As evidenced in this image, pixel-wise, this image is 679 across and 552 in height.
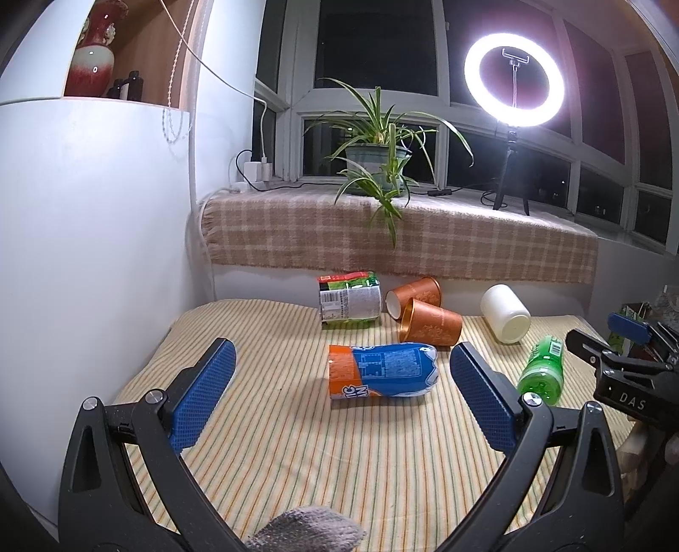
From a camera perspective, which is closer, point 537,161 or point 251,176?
point 251,176

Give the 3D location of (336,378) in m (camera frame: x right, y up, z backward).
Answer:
(-0.004, -0.114, -0.252)

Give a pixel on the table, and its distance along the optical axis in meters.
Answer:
[296,458], 0.199 meters

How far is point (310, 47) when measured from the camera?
90.0 cm

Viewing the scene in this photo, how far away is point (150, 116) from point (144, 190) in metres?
0.131

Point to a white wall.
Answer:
(106, 234)

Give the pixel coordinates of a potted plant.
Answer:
(377,166)

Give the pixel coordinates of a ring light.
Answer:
(514,85)

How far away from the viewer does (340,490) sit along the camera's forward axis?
0.169 m

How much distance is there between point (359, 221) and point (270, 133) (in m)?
0.818

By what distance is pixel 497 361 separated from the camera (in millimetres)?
330

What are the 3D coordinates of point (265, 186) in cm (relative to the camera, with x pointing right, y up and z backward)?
(-20.4, 22.2, -66.8)

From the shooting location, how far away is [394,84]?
3.178 ft

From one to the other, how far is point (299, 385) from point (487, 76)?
2.430ft

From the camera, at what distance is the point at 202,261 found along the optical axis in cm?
49.9

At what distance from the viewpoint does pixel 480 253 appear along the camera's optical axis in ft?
1.474

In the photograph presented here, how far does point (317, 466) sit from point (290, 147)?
45.73 inches

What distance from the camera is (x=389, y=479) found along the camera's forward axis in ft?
0.586

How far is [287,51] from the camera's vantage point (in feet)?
2.900

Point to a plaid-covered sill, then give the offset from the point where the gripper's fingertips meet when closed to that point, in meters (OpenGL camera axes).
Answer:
(403, 237), offset (0.113, 0.089, -0.325)

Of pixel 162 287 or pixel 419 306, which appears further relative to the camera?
pixel 162 287

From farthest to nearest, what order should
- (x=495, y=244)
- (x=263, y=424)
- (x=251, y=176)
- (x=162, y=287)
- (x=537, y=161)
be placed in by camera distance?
(x=537, y=161) > (x=251, y=176) > (x=495, y=244) > (x=162, y=287) > (x=263, y=424)
